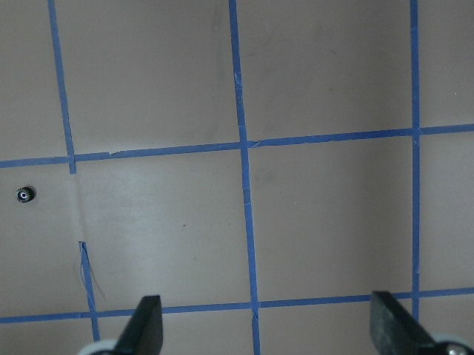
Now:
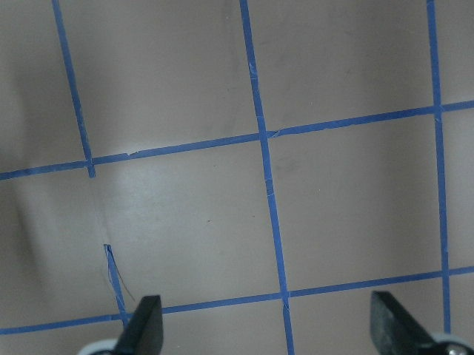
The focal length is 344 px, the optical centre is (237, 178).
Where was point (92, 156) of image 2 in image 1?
[75, 152]
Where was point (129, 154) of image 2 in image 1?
[111, 153]
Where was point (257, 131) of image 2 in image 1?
[238, 140]
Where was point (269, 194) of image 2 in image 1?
[246, 203]
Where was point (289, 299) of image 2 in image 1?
[259, 309]
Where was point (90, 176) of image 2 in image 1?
[71, 172]
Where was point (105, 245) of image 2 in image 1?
[80, 242]
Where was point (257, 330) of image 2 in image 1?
[225, 339]
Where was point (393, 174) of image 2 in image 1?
[369, 193]
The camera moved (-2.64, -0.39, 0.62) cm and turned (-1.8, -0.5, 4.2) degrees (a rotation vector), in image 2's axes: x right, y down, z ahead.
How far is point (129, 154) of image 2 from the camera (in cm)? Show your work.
Same point in image 1: (111, 153)
Lens distortion: small
With the camera's turn undone = (111, 153) rotated by (1.8, 0.5, -4.2) degrees = (112, 151)
Parallax in x = 112 - 129 = -17 px
Pixels from centre = 112 - 237 = -125 px
Depth = (focal length × move right - pixels from centre × move ahead) / parallax = (344 × (-2.64) - (-125) × 0.62) / (-17) = (-908.16 - (-77.5)) / (-17) = -830.66 / (-17) = 48.9 cm
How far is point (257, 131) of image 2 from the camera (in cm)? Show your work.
Same point in image 1: (238, 140)
Lens distortion: small
With the camera's turn undone = (238, 140) rotated by (1.8, 0.5, -4.2) degrees = (238, 129)
Parallax in x = 238 - 257 = -19 px
Pixels from centre = 238 - 237 = 1 px
Depth = (focal length × move right - pixels from centre × move ahead) / parallax = (344 × (-2.64) - 1 × 0.62) / (-19) = (-908.16 - 0.62) / (-19) = -908.78 / (-19) = 47.8 cm
